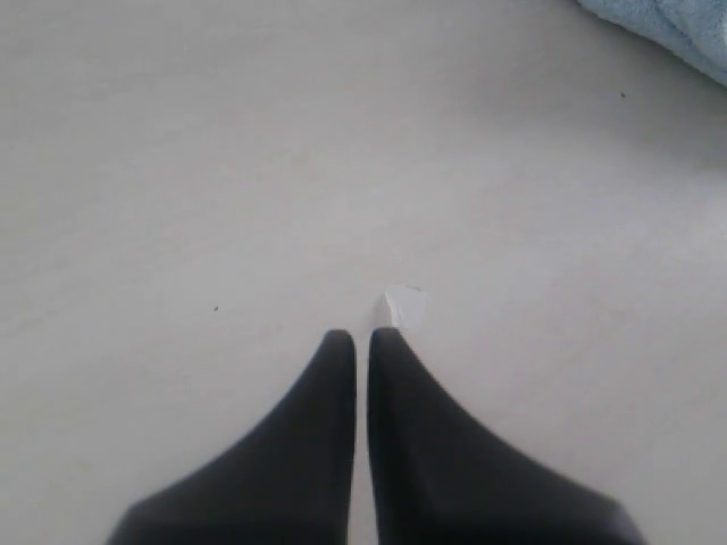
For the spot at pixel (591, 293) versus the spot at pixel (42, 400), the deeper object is the spot at pixel (591, 293).
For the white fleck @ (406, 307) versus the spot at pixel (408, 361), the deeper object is the white fleck @ (406, 307).
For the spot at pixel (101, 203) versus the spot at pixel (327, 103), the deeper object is the spot at pixel (327, 103).
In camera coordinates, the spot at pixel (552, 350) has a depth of 264 millimeters.
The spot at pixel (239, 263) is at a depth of 237 millimeters.
